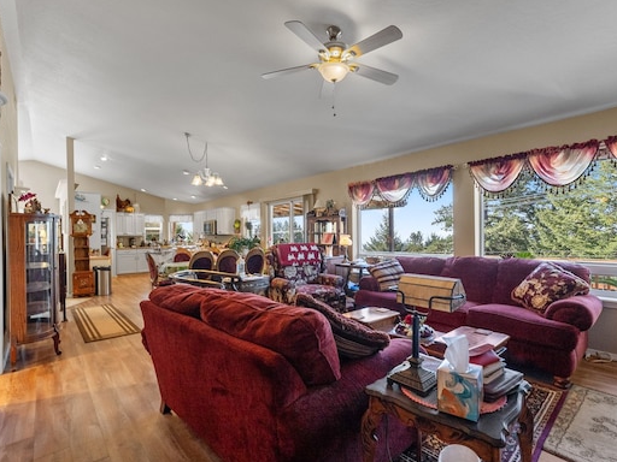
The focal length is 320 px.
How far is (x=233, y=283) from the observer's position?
400cm

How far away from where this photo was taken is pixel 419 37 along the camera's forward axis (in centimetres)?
258

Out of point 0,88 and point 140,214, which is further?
point 140,214

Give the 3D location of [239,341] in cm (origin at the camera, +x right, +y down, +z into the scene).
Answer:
(-30, 49, 139)

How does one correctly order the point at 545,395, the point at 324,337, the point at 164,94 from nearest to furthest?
the point at 324,337, the point at 545,395, the point at 164,94

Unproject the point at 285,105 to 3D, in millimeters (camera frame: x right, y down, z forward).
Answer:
(-300, -1631, 4107)

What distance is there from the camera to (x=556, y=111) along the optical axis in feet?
11.1

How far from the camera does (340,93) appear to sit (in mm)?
3626

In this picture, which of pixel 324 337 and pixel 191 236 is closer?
pixel 324 337

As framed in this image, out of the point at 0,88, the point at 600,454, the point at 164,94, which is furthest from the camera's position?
the point at 164,94

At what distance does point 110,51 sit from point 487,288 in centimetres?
492

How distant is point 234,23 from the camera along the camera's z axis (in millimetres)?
2740

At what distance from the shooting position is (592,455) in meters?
1.77

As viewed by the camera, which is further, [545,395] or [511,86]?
[511,86]

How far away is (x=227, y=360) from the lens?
4.60 feet

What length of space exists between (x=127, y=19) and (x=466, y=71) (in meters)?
3.14

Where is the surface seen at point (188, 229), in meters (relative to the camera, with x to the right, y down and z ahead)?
(-4.56, -0.06, 12.11)

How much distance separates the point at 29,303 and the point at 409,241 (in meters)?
5.04

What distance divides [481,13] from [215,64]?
2.53m

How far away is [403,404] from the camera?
1.18 meters

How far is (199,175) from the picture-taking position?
5.90 meters

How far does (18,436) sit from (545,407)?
3.61m

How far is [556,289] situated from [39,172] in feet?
39.0
